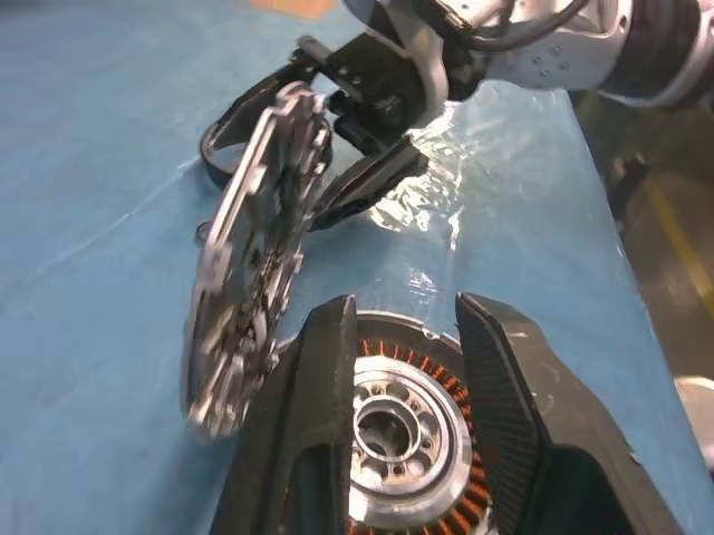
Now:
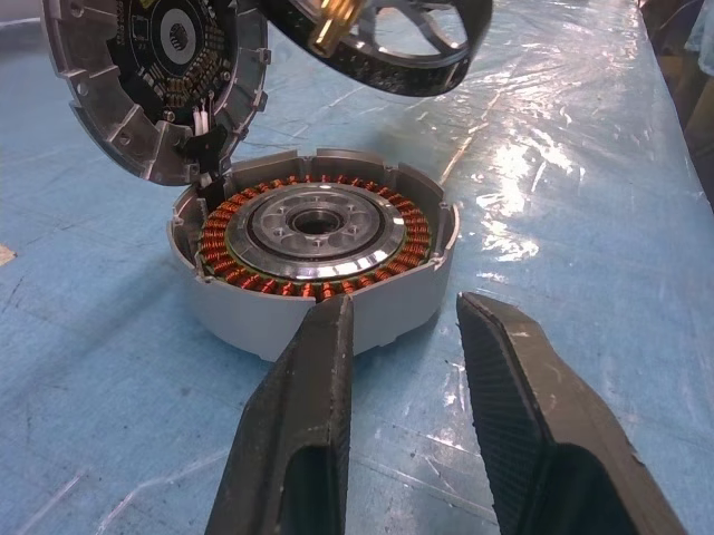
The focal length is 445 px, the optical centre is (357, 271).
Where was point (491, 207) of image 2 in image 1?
hidden
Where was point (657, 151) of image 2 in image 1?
[602, 244]
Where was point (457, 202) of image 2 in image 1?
hidden
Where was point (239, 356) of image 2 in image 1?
out of view
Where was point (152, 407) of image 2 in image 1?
out of view
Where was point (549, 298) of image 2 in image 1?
hidden
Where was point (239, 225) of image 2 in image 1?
hidden
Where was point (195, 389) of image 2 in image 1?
out of view
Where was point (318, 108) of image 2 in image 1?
hidden
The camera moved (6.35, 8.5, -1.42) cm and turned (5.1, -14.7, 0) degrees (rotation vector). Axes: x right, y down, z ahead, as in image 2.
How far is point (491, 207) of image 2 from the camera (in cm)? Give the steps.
Match in image 1: hidden, so can't triangulate
Estimated depth ≈ 22.1 cm
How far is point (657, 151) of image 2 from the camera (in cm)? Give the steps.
Match in image 1: (602, 244)
Lens distortion: small
Without the rotation = (602, 244) rotated by (-5.1, 14.7, 0) degrees = (779, 282)
Shift in y = 282 − 151 = 131 px
Pixels from centre = 282 − 271 = 11 px
Depth = (focal length × move down − pixels from centre × move ahead) / shift = (445 × 8.5 − 11 × (-1.42)) / 131 = (3782.5 − (-15.62)) / 131 = 3798.12 / 131 = 29.0 cm
